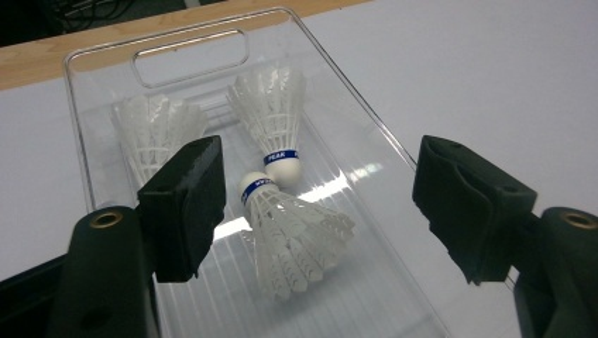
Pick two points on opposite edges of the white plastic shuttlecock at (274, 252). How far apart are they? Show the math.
Actual size ≈ 6.0 cm
Endpoints: (258, 284), (301, 200)
Size in the image = √((301 - 258)² + (284 - 200)²) = 94 px
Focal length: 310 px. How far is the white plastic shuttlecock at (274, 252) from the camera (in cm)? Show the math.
Distance = focal length · actual size / size in the image = 310 · 6.0 / 94 = 19.8 cm
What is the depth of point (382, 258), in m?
0.210
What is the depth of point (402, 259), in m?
0.211
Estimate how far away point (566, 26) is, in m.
0.392
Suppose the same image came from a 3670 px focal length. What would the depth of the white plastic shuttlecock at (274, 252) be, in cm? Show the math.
Distance = focal length · actual size / size in the image = 3670 · 6.0 / 94 = 234.3 cm
